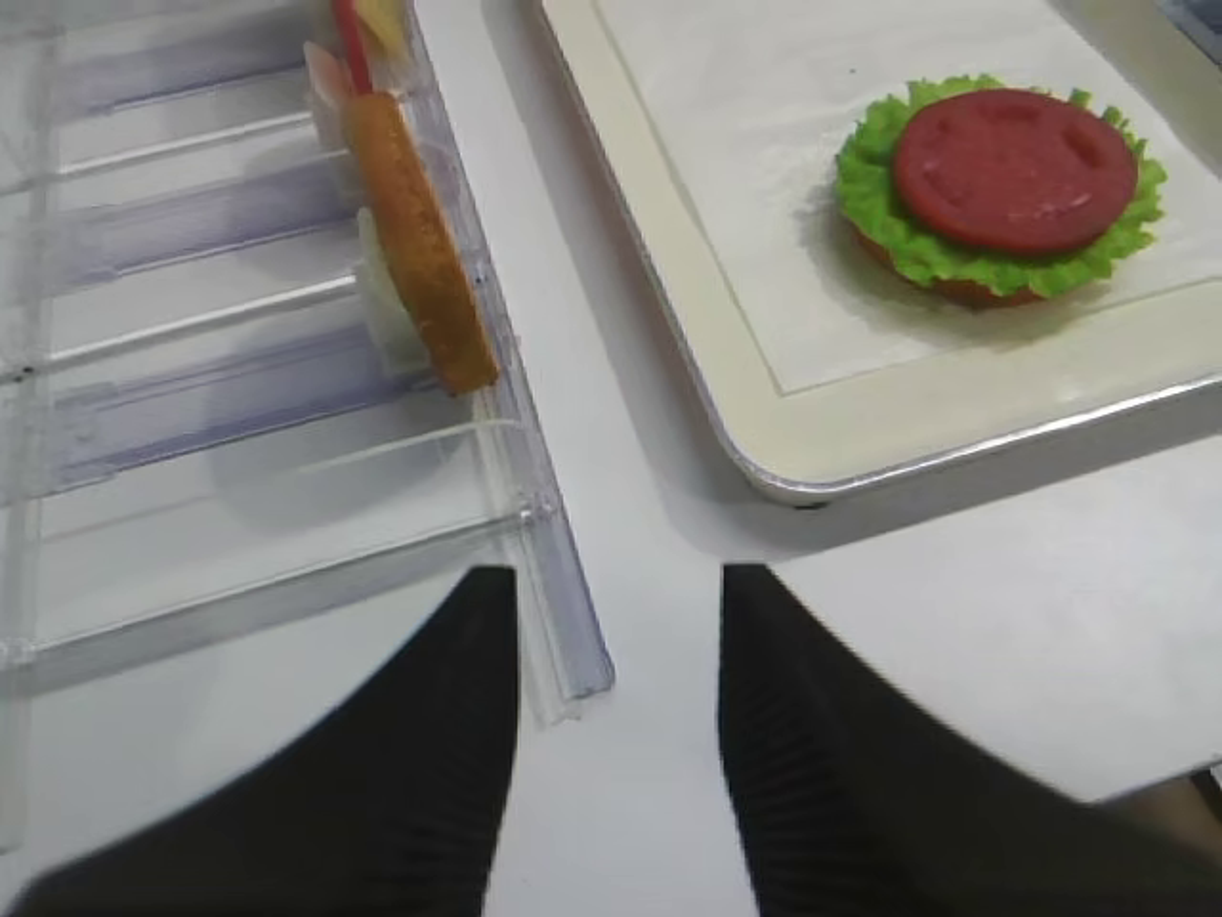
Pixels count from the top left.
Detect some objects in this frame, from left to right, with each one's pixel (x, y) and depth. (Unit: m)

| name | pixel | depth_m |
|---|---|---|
| red tomato slice | [359, 71] | 0.333 |
| white paper sheet | [751, 104] | 0.416 |
| beige tray | [841, 438] | 0.323 |
| green lettuce leaf | [865, 191] | 0.356 |
| red tomato slice | [1016, 172] | 0.346 |

